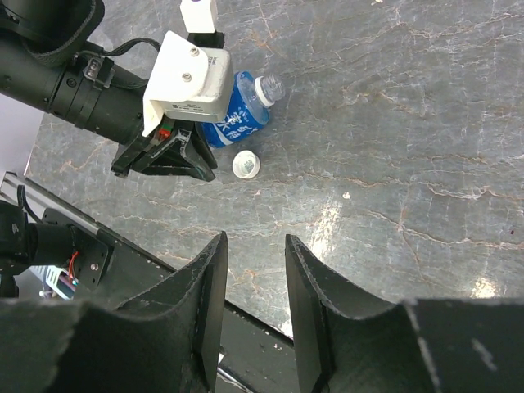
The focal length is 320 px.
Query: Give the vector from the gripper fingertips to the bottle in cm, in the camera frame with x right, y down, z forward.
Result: (-0.4, -12.5, 18.0)
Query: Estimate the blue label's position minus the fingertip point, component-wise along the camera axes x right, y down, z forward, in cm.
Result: (-2.0, -9.6, 18.3)
